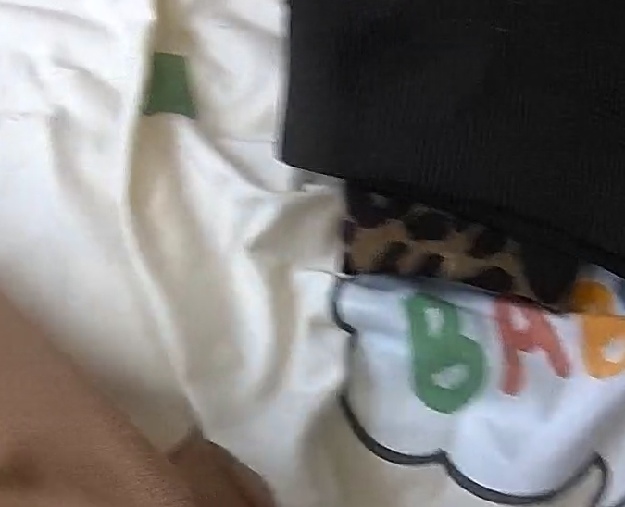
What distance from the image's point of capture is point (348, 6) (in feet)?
0.819

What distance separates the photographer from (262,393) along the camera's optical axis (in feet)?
0.815

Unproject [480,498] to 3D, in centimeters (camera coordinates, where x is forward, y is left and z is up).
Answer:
(23.7, -6.3, -8.5)

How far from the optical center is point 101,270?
10.94 inches

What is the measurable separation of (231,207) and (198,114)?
6.2 cm

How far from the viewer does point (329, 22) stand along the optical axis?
0.824 feet

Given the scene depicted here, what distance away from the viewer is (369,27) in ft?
0.820

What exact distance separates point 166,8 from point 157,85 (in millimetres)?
57

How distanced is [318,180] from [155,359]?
0.099m

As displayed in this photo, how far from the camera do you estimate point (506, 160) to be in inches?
10.03

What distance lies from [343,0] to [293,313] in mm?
121

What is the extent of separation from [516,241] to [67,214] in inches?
7.37

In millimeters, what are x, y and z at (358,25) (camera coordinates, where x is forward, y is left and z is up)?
(250, -19, 86)

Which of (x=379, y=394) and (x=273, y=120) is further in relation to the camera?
(x=273, y=120)

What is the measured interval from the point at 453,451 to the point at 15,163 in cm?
23.5

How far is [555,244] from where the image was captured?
0.260 metres

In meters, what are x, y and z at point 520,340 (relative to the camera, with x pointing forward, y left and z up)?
(0.257, -0.080, -0.030)

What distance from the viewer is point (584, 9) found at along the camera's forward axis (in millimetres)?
250

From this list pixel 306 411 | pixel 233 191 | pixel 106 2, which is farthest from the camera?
pixel 106 2

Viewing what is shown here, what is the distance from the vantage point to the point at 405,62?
25.2cm

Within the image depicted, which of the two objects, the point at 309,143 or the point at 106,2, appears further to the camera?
the point at 106,2

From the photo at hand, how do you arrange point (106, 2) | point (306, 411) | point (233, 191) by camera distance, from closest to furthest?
1. point (306, 411)
2. point (233, 191)
3. point (106, 2)

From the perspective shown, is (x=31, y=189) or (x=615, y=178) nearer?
(x=615, y=178)
